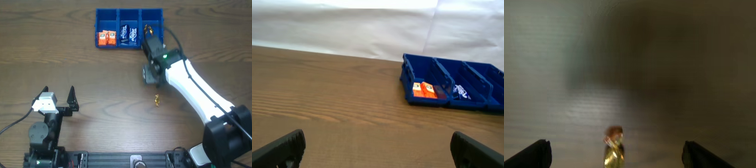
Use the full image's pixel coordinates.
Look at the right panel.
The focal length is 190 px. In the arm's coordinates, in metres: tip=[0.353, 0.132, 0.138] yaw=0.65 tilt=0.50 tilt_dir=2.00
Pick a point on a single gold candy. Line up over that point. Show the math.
Single gold candy: at (613, 157)
Going straight down, the gripper lands at: (615, 94)
Gap right in the picture ≈ -0.004 m
Gap up in the picture ≈ -0.088 m
Picture right, in the arm's axes = (cos(yaw), sin(yaw)) = (cos(0.65), sin(0.65)) = (0.796, 0.605)
Picture up, in the arm's axes = (-sin(yaw), cos(yaw)) = (-0.605, 0.796)
Move = gap right × picture right + gap up × picture up = -0.004 × (0.796, 0.605) + (-0.088) × (-0.605, 0.796) = (0.050, -0.072) m
Goal = tip + move = (0.353, 0.132) + (0.050, -0.072) = (0.403, 0.060) m
Distance to move = √(0.050² + (-0.072)²) = 0.088 m
Lined up before the move (within 0.02 m)? 0.088 ≥ 0.02, so no
